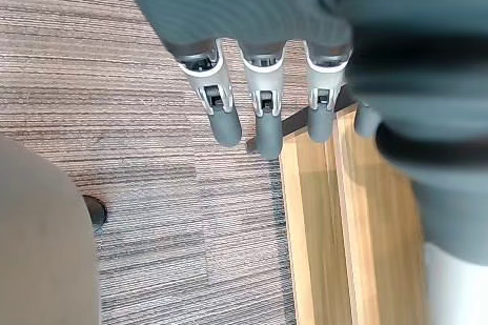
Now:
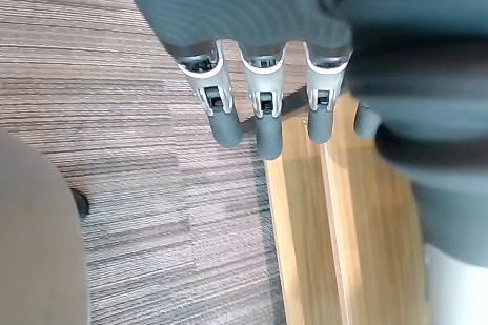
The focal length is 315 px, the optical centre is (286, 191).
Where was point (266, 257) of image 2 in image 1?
[280, 272]
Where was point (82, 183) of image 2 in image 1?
[101, 191]
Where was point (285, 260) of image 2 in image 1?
[299, 277]
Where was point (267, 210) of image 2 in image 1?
[283, 224]
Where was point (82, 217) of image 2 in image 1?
[99, 225]
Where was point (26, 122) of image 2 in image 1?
[51, 131]
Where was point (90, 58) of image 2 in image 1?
[114, 69]
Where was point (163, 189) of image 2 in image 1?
[180, 200]
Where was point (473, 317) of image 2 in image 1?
moved
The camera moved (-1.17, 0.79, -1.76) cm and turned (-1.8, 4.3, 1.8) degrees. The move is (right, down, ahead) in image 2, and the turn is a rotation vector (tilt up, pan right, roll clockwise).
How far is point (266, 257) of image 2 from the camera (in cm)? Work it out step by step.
Match in image 1: (280, 272)
Lens distortion: small
Without the rotation = (280, 272) rotated by (1.8, -4.3, -1.8) degrees = (259, 262)
Parallax in x = 259 - 266 = -7 px, too small to triangulate
Estimated depth ≈ 63.8 cm
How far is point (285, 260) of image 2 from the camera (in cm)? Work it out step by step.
Match in image 1: (299, 277)
Lens distortion: small
Without the rotation = (299, 277) rotated by (1.8, -4.3, -1.8) degrees = (278, 266)
Parallax in x = 278 - 285 = -7 px, too small to triangulate
Estimated depth ≈ 54.9 cm
